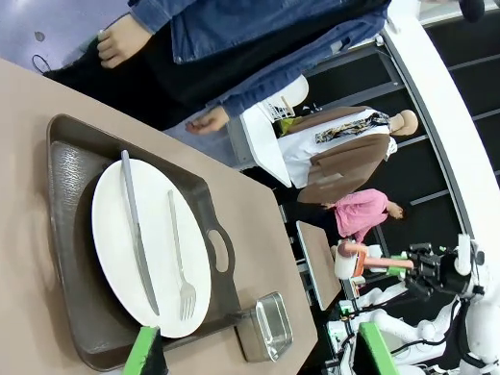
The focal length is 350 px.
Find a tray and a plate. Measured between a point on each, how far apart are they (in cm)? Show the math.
Tray: at (79, 149), depth ≈ 39.0 cm
Plate: at (112, 220), depth ≈ 39.7 cm
Gap in the image plane ≈ 10.1 cm
Depth gap = 39.7 − 39.0 = 0.7 cm
Straight-line distance = √(gap in the image plane² + depth gap²) = √(10.1² + 0.7²) = 10.1 cm
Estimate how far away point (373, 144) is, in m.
2.03
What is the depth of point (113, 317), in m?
0.37
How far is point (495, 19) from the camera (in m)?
3.56
